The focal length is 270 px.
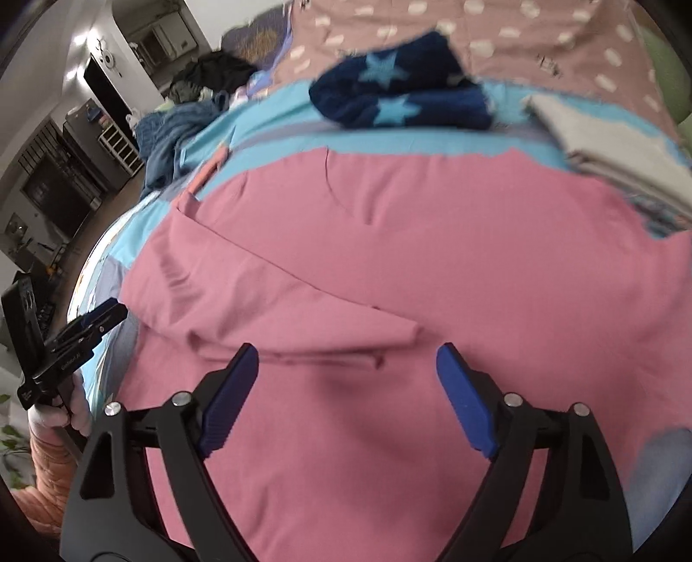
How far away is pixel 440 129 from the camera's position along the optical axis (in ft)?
0.77

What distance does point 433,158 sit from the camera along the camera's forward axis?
0.672 ft

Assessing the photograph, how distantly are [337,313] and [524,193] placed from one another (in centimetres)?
15.7

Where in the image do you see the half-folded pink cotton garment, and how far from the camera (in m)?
(389, 241), 0.171 m

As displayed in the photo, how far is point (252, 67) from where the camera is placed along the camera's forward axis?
86.2 centimetres

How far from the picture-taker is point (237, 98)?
82.6 cm

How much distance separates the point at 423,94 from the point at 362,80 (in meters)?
0.07

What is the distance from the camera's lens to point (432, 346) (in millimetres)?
127

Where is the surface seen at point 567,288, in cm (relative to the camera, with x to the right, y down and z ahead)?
(12.8, 0.8, 11.4)

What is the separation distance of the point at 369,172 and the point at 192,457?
0.738ft

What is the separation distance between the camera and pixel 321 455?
11.2 centimetres

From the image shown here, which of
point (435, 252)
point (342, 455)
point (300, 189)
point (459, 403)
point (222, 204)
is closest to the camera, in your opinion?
point (459, 403)

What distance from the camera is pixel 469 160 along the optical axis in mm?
191

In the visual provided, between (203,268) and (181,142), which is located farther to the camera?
(181,142)

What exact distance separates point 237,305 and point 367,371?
106 mm

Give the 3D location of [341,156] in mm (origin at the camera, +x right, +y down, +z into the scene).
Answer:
(-5, -117, 245)

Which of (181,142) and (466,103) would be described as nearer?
(466,103)

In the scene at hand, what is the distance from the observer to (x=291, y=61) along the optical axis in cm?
76.4
